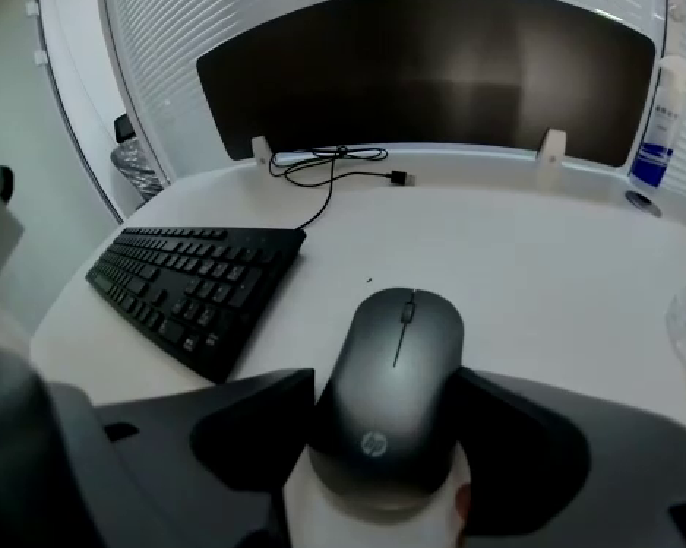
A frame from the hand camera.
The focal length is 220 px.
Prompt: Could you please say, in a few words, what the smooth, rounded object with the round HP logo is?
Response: A computer mouse

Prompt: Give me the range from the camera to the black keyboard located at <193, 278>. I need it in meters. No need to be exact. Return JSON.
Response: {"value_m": 0.18}

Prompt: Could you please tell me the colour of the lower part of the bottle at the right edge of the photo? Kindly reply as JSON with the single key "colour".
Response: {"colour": "blue"}

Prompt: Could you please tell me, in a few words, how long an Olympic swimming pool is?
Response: 50 metres long

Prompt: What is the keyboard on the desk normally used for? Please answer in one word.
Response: Typing

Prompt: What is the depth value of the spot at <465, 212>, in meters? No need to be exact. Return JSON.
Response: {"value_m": 0.19}

